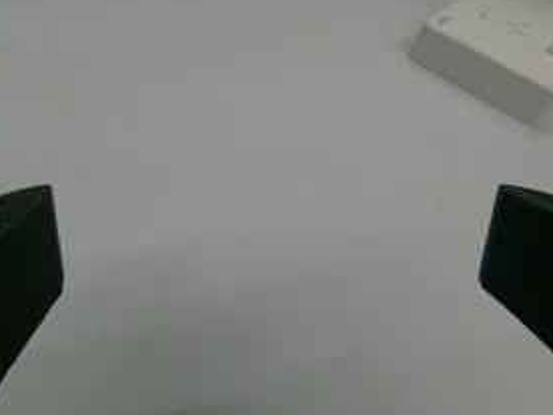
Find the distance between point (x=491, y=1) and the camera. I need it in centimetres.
29.4 cm

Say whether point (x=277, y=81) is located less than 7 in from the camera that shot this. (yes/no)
no

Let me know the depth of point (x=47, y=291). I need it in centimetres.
8.3 cm

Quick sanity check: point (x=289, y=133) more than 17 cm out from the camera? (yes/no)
yes

